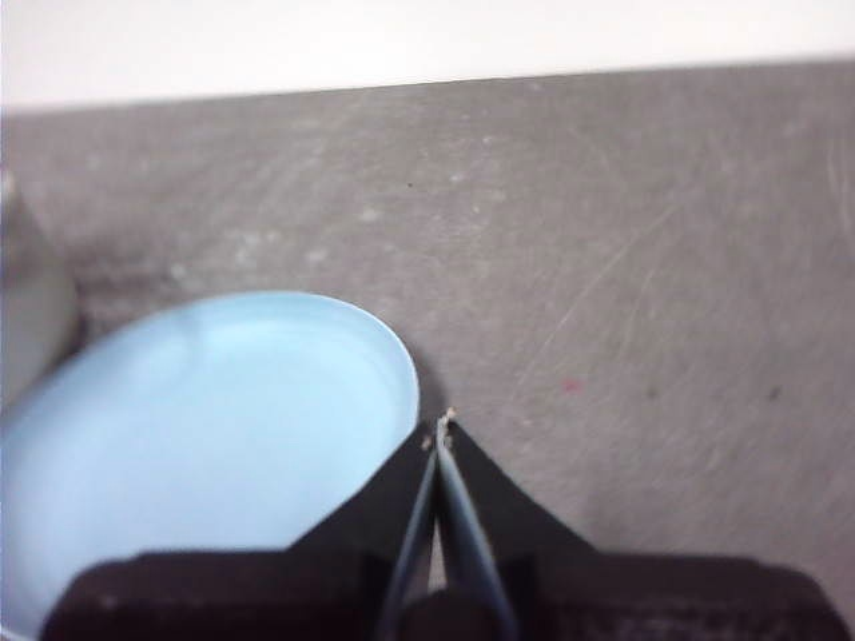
- With depth held fixed, what translation aligns the gripper with the blue plate seen at 201,441 (centimeters)? Round it.
- 12cm left and 9cm down should do it.
